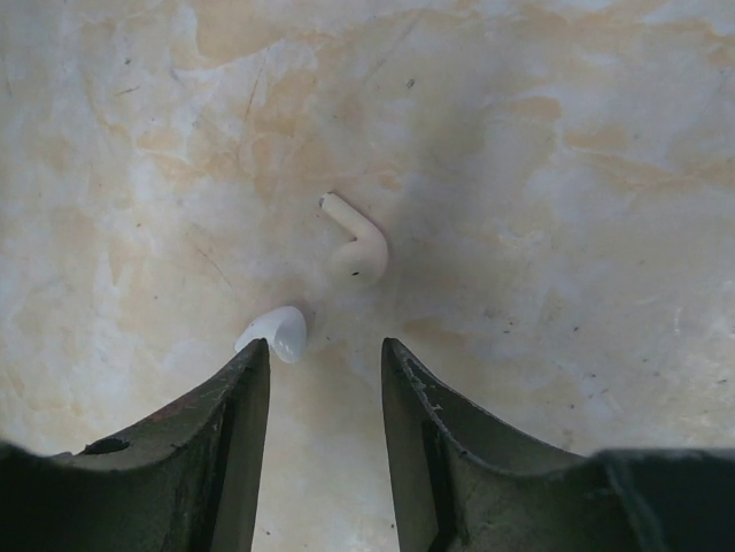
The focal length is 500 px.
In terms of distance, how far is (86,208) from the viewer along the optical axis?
0.196 m

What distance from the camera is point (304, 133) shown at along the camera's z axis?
161mm

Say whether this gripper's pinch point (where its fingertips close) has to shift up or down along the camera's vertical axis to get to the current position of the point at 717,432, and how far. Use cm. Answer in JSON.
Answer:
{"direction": "down", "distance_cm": 1.9}

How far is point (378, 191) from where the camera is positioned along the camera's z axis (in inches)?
6.09

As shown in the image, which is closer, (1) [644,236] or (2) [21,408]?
(1) [644,236]

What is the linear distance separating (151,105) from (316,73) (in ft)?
0.223

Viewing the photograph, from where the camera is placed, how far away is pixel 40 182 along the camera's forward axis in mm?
203

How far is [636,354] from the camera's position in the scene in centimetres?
13.7

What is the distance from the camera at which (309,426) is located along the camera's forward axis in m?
0.173

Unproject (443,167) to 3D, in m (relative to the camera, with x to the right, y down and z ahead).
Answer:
(0.022, -0.032, 0.147)

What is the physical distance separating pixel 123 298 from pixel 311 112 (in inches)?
4.25

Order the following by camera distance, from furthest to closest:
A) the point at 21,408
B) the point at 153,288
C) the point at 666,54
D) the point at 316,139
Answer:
1. the point at 21,408
2. the point at 153,288
3. the point at 316,139
4. the point at 666,54

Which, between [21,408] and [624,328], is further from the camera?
[21,408]

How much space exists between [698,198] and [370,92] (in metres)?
0.093

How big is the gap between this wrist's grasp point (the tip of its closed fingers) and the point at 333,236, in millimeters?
37

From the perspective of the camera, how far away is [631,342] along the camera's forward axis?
0.448ft

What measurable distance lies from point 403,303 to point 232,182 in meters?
0.073

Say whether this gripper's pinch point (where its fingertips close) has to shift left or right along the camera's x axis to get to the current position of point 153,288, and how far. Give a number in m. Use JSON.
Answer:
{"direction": "left", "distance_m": 0.071}

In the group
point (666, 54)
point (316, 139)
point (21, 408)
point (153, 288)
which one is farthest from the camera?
point (21, 408)

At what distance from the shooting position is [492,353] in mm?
149

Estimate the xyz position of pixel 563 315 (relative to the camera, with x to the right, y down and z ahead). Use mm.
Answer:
(54, 11, 142)

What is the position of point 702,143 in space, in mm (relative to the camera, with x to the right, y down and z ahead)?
(82, -33, 126)

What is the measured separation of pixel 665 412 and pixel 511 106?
0.092 metres

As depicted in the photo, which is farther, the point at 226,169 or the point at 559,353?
the point at 226,169

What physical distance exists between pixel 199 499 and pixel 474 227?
107 millimetres

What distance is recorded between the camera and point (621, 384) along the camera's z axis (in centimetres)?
13.9

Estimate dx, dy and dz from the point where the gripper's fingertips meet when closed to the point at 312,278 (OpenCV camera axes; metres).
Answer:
(-0.006, -0.021, 0.017)
